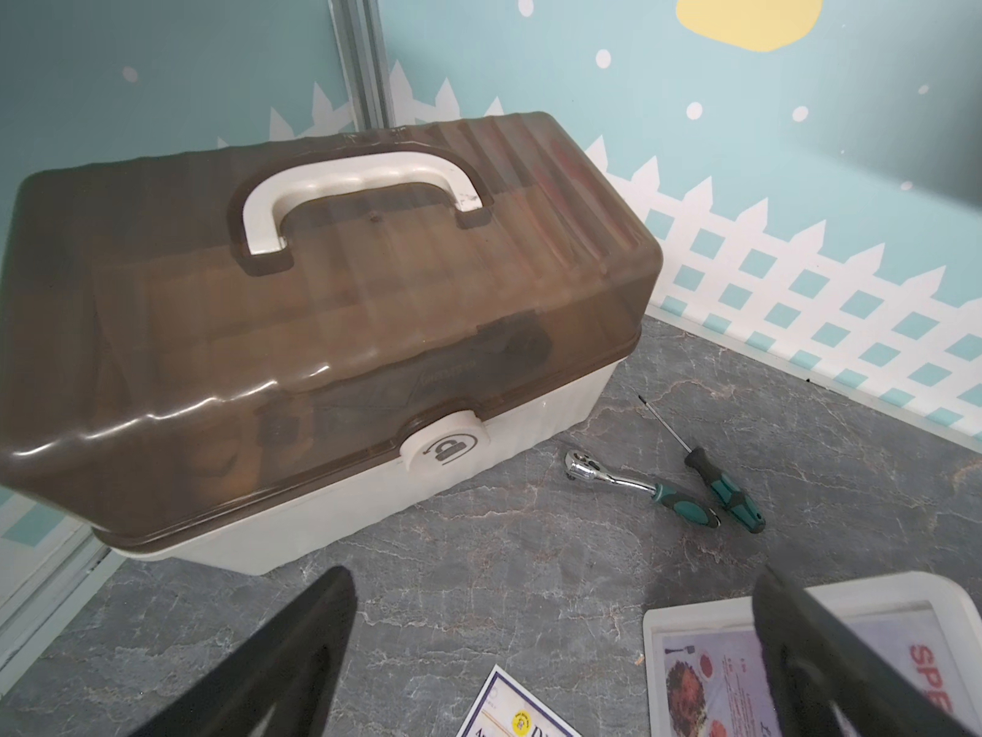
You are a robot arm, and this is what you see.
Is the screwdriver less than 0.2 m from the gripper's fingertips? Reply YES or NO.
NO

